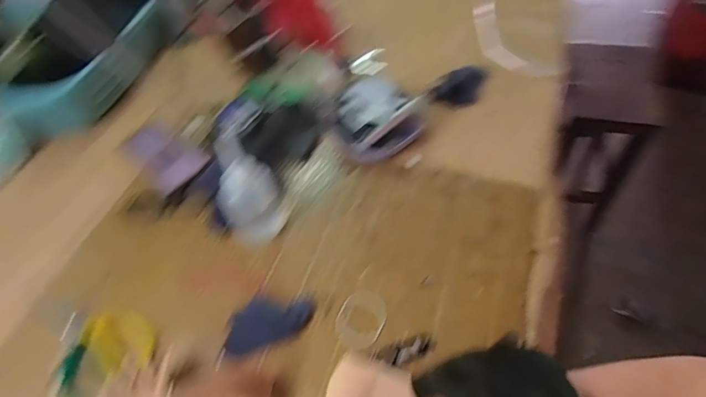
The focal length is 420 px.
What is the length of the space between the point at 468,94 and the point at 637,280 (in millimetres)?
1069

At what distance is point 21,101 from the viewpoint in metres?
0.67

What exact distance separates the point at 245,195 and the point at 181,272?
13.0 centimetres

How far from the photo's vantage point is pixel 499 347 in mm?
376

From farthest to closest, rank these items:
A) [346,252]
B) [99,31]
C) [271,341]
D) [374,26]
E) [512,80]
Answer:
[374,26], [512,80], [99,31], [346,252], [271,341]

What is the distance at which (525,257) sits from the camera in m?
0.54

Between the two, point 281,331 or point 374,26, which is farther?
point 374,26

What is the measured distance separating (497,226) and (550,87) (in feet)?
0.97

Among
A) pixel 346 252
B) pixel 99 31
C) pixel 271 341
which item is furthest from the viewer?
pixel 99 31

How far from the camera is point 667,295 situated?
1.36 metres

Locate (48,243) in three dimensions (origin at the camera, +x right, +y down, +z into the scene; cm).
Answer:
(-47.0, 7.0, 65.2)

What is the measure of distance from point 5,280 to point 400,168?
1.961 ft

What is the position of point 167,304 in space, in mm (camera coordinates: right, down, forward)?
(-230, 131, 523)

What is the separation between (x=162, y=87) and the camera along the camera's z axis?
0.72 metres

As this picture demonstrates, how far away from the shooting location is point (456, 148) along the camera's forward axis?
26.42 inches

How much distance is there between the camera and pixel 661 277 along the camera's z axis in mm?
1362

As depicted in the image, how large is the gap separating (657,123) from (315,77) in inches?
35.12

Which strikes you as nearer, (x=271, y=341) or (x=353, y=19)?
(x=271, y=341)

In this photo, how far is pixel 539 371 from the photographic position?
1.166 feet

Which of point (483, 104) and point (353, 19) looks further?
point (353, 19)

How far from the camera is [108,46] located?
645 mm

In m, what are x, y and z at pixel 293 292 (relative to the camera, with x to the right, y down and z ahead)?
(-0.075, 0.118, 0.532)

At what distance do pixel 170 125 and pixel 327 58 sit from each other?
0.31 metres
